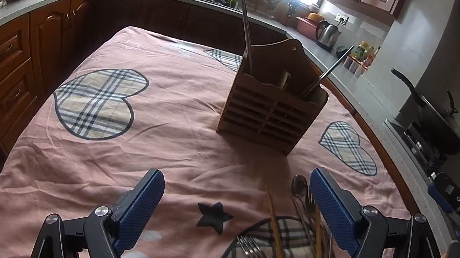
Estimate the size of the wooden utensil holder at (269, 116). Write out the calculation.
Real size ≈ 18.9 cm
Edges: (260, 143), (299, 41)
Size in the image = √((299 − 260)² + (143 − 41)²) = 109 px
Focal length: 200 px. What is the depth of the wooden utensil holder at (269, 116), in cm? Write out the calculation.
Distance = focal length × real size / size in the image = 200 × 18.9 / 109 = 34.7 cm
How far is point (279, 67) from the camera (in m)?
0.331
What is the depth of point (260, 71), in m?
0.335
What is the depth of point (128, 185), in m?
0.203
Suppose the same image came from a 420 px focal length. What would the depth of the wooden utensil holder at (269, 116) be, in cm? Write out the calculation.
Distance = focal length × real size / size in the image = 420 × 18.9 / 109 = 72.8 cm
